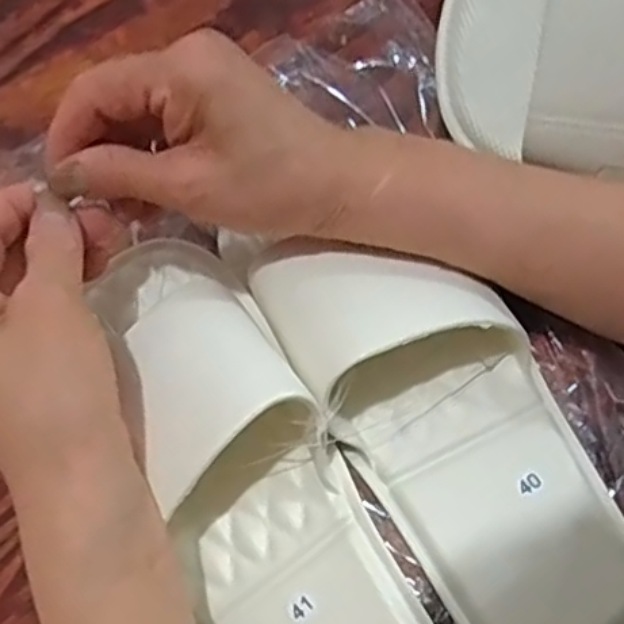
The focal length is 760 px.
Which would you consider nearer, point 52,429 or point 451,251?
point 52,429

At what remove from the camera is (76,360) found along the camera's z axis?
28.0cm

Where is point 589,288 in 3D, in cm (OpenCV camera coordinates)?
(12.1, -0.9, 32.2)

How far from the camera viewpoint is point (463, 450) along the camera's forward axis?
0.33m

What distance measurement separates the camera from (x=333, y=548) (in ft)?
1.02

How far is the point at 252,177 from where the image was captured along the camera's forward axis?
306 mm

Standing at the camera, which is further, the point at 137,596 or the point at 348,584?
the point at 348,584

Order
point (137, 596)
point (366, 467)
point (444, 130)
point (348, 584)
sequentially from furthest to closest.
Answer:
point (444, 130) > point (366, 467) > point (348, 584) > point (137, 596)

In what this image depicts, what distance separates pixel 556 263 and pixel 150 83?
0.17 m

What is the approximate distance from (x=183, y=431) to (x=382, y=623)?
0.370ft

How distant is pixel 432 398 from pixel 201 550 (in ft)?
0.41

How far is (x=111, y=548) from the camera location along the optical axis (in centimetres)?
26.6

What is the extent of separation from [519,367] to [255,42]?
23.4cm

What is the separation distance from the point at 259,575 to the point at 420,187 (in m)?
0.18

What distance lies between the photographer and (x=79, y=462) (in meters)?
0.27

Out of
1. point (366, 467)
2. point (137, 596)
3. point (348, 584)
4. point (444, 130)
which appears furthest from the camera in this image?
point (444, 130)

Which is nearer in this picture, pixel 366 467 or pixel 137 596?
pixel 137 596

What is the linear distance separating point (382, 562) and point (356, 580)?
0.01 m

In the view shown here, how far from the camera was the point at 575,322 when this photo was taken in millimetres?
341

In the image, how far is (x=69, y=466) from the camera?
26.6 cm

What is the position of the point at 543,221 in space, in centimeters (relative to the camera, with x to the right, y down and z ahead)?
(9.6, -3.6, 31.1)

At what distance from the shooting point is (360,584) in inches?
11.88

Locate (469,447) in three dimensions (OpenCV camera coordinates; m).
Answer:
(0.072, 0.062, 0.332)
